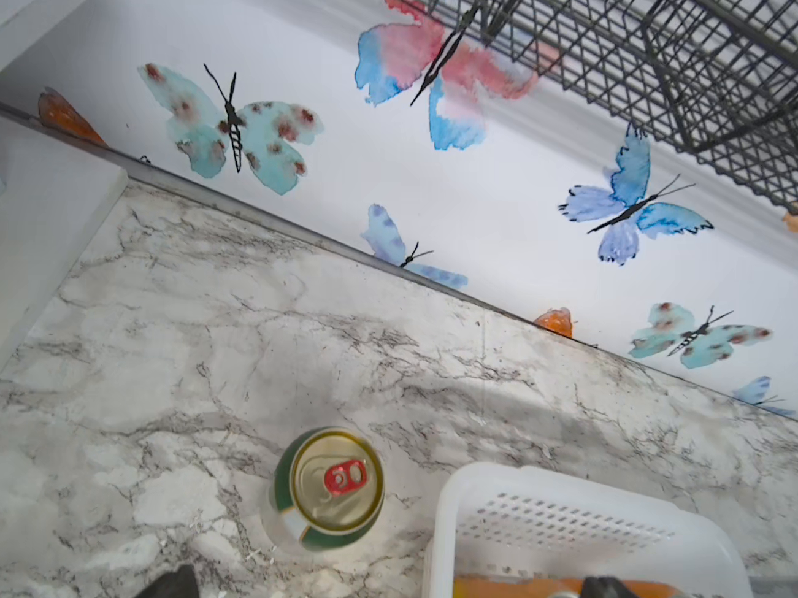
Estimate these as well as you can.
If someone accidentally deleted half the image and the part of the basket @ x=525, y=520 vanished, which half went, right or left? right
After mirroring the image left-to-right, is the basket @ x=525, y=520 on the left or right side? left
